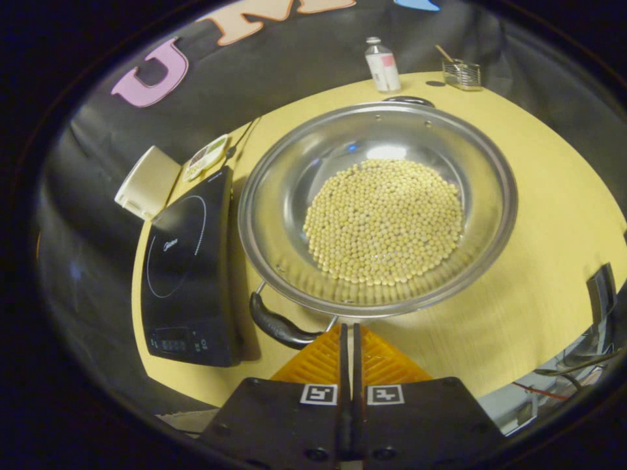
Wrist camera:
> Camera distance of the spot at 450,108, in cm?
28.9 centimeters
> Camera distance of the spot at 441,119, in cm?
17.3 centimeters
> Camera distance of the wide steel pot near 271,202, in cm?
25.1 centimeters
> Camera distance of the spot at 480,356, in cm?
11.8 centimeters
> Camera distance of the black induction cooktop near 186,261, in cm?
26.5 centimeters
> Camera distance of the spot at 464,329, in cm?
14.0 centimeters
